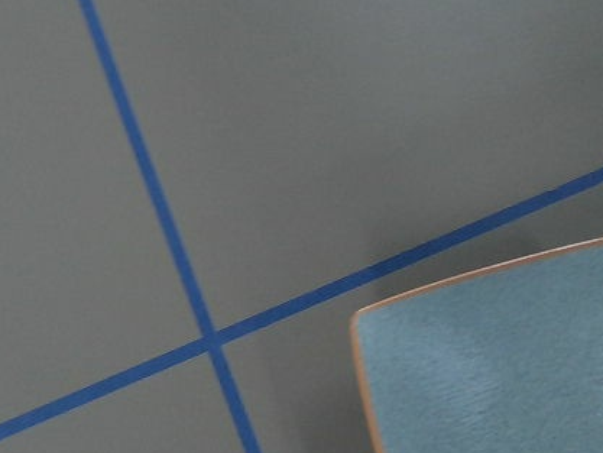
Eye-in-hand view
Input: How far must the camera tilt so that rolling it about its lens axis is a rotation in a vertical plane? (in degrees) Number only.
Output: 77
